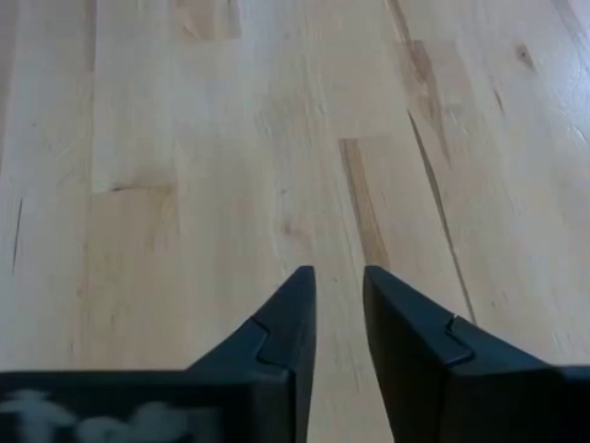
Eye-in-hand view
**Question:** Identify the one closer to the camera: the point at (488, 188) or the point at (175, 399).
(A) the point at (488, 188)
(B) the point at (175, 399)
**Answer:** B

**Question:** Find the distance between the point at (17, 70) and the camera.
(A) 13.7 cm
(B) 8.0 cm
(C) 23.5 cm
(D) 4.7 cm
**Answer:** C

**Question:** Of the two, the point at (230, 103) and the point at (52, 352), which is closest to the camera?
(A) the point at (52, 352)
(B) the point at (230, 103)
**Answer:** A

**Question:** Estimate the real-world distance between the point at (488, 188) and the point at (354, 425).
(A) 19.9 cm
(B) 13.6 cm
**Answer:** B

